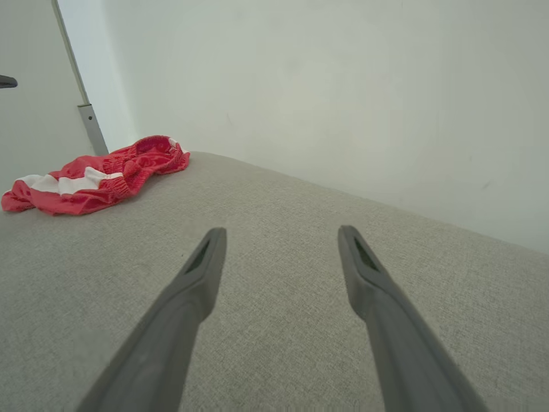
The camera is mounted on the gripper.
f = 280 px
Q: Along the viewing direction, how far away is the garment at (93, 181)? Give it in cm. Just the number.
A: 36.2
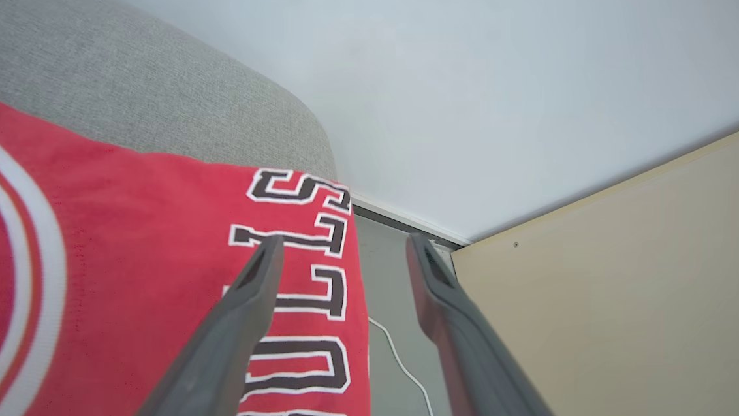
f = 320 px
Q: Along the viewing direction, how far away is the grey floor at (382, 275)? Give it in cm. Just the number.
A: 82.0
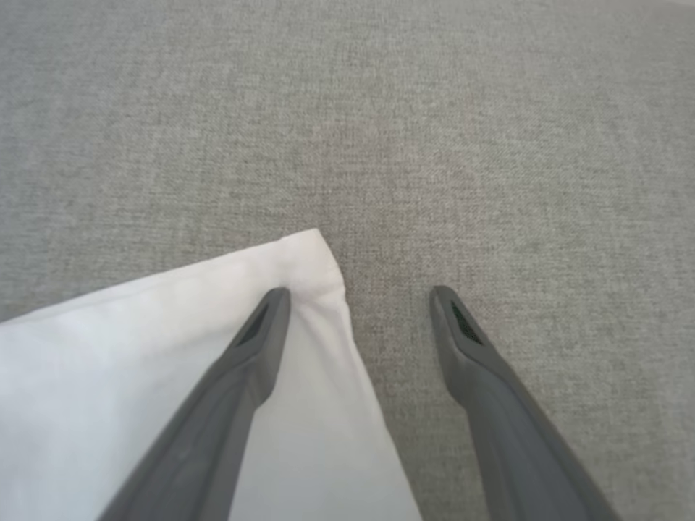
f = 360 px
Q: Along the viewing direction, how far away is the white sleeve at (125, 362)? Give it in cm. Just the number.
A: 9.5
